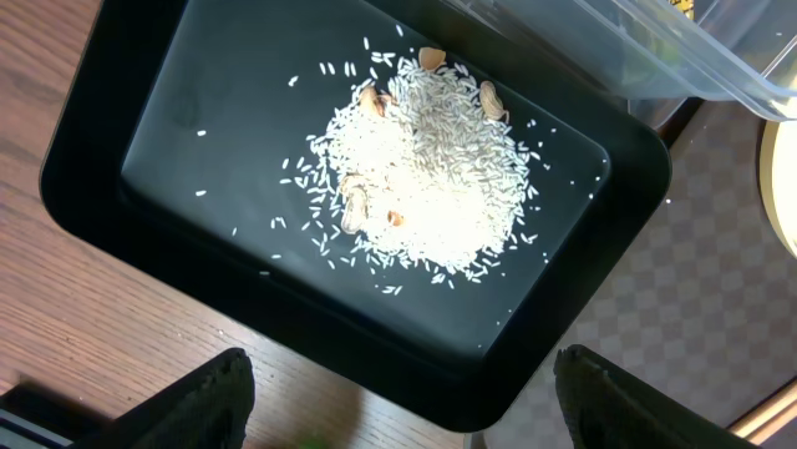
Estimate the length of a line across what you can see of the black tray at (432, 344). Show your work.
True size ≈ 27.2 cm
Opposite edges: (92, 33), (592, 293)
Apparent size = sqrt((592 - 92)^2 + (293 - 33)^2) = 564 px
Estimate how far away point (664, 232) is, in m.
0.234
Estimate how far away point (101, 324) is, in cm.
25.9
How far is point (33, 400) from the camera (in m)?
0.269
